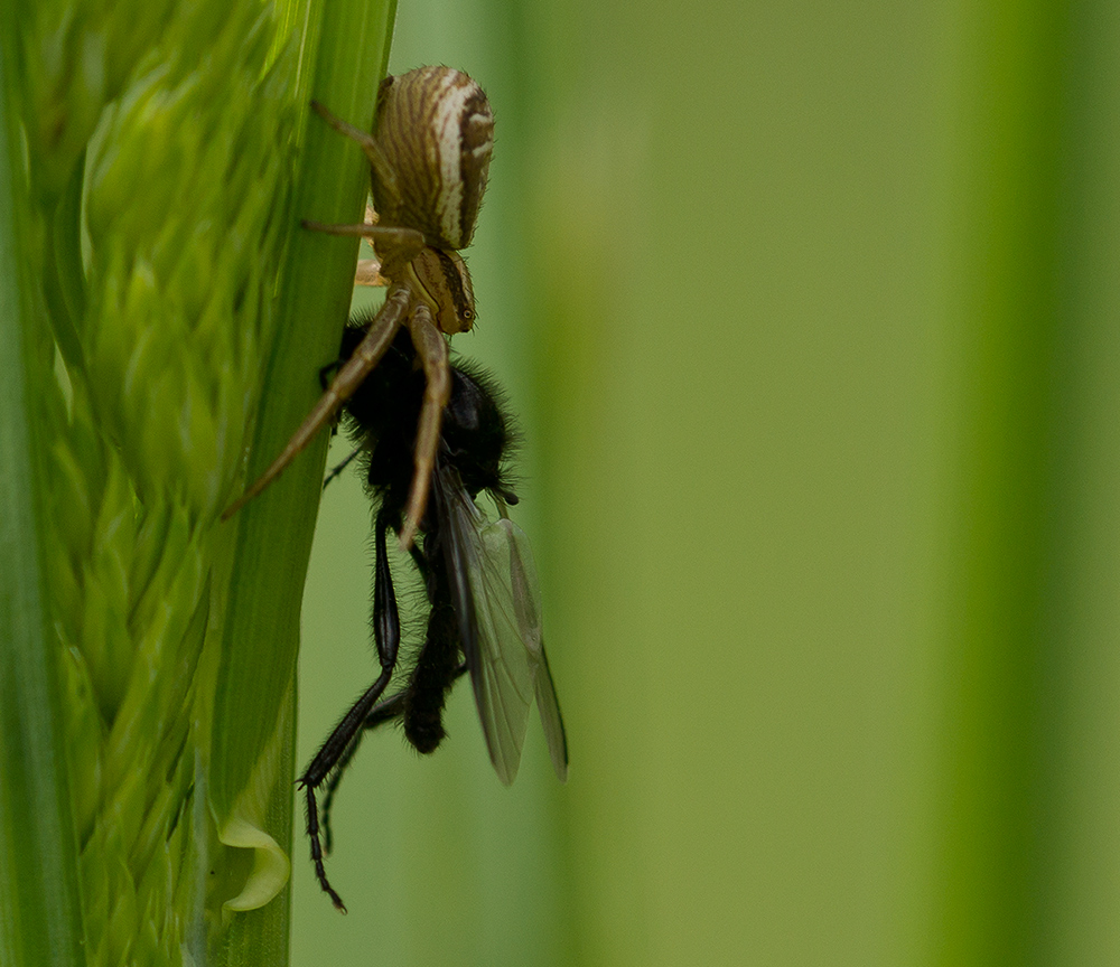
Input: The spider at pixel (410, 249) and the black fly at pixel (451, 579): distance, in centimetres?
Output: Looks like 0.7 cm.
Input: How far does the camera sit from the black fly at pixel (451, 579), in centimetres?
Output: Looks like 3.6 cm.
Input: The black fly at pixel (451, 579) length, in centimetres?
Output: Looks like 1.4 cm.
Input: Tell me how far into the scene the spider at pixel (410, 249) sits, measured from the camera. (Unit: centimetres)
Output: About 3.6 cm from the camera.
